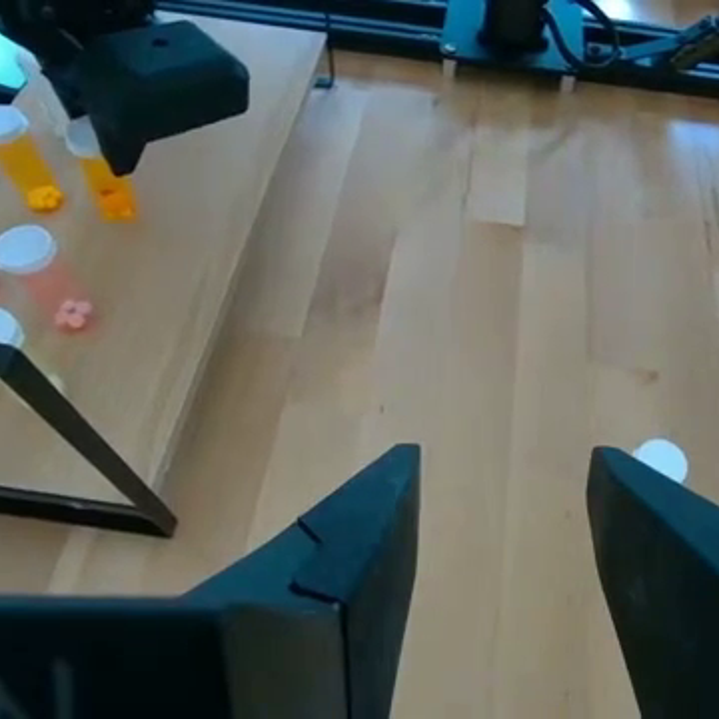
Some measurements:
Would the pink medicine bottle at [24, 250] survive a crop that discards the left half of the image?
No.
Should someone who says the pink medicine bottle at [24, 250] appears left of the gripper in the wrist camera view be corrected?
No.
